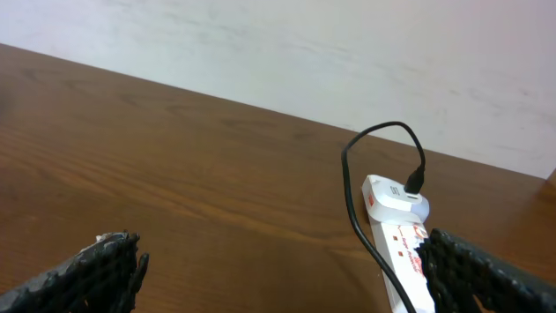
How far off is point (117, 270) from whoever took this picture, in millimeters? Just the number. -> 81
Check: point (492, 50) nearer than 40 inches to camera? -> yes
